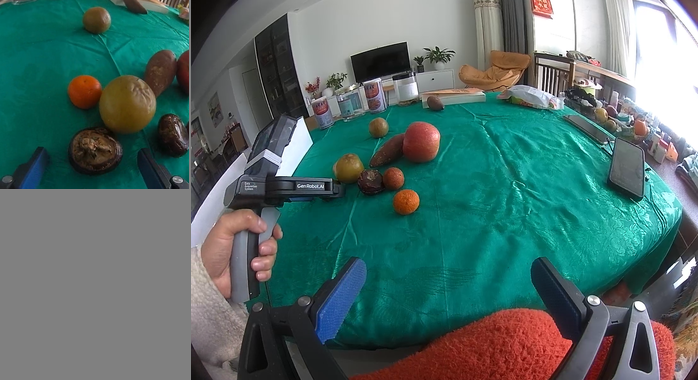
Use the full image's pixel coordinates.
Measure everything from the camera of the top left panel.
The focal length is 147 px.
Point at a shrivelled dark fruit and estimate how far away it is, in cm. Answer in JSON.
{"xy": [95, 154], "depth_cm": 10.1}
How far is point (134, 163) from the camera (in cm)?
12.5
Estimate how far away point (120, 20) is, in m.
0.28
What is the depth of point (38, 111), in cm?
14.2
